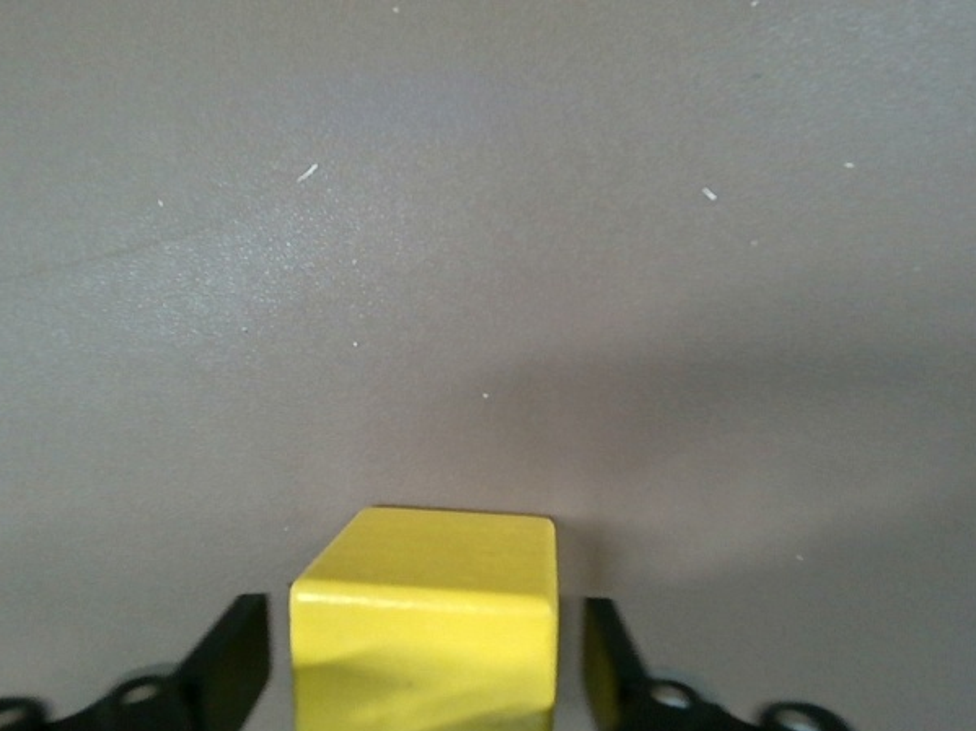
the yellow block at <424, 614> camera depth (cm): 11.0
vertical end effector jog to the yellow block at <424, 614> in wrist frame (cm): 2.7 up
